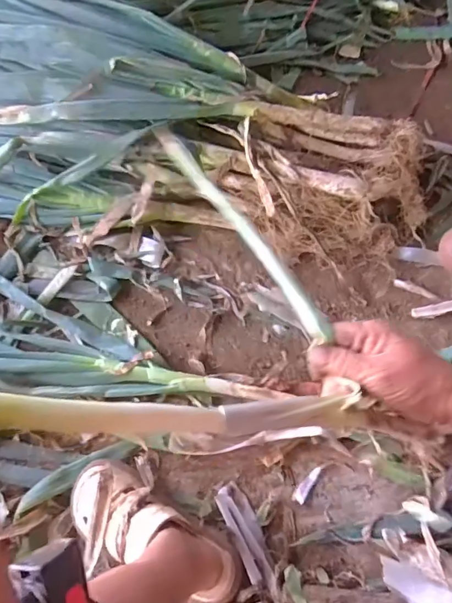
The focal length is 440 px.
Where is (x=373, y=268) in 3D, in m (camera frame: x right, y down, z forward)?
(0.274, -0.062, 0.818)

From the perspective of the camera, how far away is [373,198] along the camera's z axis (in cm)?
80.9

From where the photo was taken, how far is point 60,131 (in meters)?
0.771

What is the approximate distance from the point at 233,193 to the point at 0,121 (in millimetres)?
431

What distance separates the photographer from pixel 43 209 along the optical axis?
0.815 metres

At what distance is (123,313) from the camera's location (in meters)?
0.780

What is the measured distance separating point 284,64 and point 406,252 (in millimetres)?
551

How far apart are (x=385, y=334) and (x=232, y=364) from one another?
41.7 centimetres

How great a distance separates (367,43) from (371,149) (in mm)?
438

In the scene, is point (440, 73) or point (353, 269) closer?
point (353, 269)

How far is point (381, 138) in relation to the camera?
33.29 inches

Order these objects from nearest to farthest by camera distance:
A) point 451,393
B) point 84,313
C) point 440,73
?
point 451,393
point 84,313
point 440,73

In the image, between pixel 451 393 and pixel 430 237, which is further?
pixel 430 237

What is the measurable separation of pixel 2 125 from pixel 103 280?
1.067ft

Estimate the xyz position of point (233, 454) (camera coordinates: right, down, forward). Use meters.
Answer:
(0.011, 0.235, 0.677)

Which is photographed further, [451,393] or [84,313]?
[84,313]

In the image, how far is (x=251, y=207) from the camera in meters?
0.848

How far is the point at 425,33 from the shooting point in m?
1.098

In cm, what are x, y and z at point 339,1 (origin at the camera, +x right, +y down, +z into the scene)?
(27.2, -72.3, 105.8)

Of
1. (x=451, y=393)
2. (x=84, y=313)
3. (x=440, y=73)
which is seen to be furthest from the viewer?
(x=440, y=73)

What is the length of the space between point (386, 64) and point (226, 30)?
39.9 centimetres

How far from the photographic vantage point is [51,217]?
817mm

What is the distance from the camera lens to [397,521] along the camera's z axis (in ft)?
2.096
